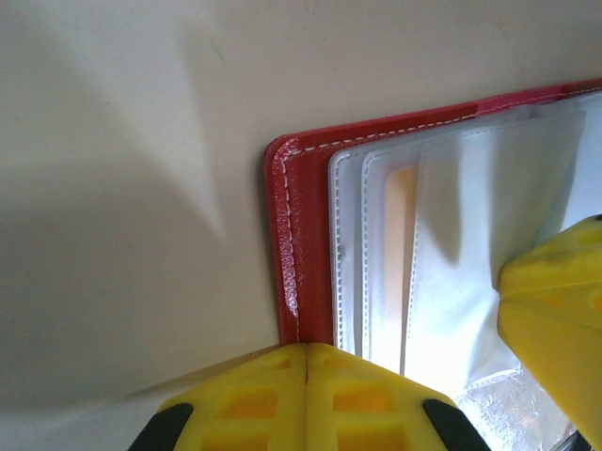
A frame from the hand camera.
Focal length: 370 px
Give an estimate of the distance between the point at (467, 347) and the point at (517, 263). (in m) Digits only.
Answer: 0.037
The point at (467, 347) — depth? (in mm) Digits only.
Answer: 138
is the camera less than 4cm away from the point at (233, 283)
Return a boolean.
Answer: False
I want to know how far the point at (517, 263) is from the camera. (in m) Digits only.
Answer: 0.125
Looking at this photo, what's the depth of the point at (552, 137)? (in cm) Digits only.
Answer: 12.3
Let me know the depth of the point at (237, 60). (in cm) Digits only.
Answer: 6.5
